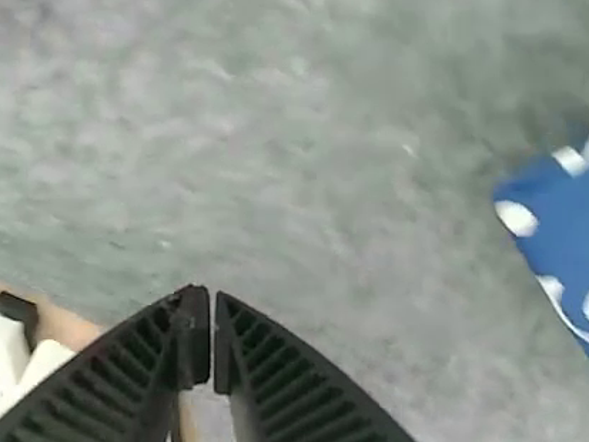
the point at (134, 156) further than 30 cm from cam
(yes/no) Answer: no
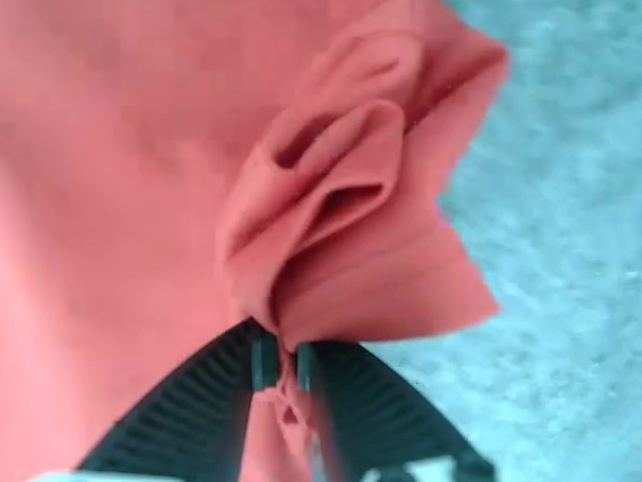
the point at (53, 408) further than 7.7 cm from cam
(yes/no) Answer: yes
